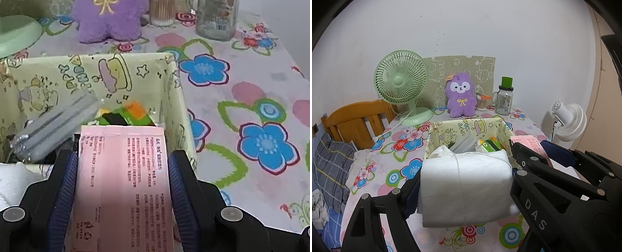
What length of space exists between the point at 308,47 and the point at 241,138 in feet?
1.718

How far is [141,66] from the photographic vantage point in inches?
12.15

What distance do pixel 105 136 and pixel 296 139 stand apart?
0.989ft

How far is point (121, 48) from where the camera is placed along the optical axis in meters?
0.503

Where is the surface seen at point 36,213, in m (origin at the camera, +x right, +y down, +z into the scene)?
(-0.033, 0.026, 0.078)

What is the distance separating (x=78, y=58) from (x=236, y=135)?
0.207 meters

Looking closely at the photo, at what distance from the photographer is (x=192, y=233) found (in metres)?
0.083

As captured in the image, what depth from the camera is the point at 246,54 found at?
49.4 centimetres

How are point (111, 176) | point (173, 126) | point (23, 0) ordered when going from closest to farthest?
point (111, 176) < point (173, 126) < point (23, 0)

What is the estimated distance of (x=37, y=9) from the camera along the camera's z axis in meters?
0.602

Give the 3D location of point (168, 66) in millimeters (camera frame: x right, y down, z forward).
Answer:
(15, -60, 294)

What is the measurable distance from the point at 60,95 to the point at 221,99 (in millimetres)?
217

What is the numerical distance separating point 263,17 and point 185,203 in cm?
67.0

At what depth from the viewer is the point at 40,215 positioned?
78 millimetres

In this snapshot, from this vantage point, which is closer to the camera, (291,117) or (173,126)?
(173,126)

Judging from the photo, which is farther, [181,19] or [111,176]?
[181,19]

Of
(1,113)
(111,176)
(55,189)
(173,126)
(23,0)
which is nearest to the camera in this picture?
(55,189)

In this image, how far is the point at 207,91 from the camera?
16.35 inches

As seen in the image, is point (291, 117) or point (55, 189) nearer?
point (55, 189)

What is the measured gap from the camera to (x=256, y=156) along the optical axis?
0.331 metres

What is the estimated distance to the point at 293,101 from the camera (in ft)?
1.322

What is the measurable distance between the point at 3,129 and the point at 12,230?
0.248 m

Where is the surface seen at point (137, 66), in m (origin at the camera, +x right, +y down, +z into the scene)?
(-0.019, -0.063, 0.308)
